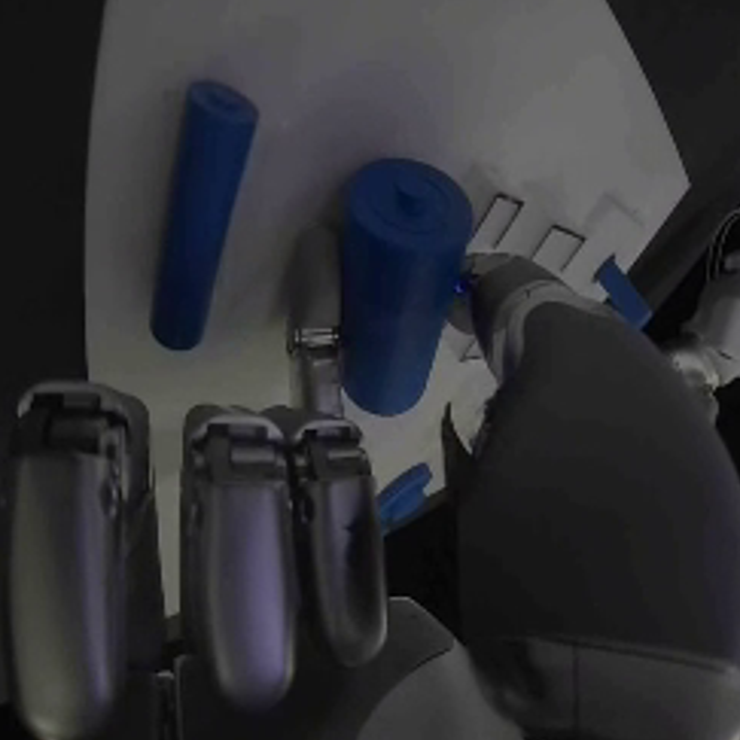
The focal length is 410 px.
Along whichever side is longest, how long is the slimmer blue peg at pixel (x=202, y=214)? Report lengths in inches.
2 inches
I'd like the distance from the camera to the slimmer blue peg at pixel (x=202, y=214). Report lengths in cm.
7 centimeters
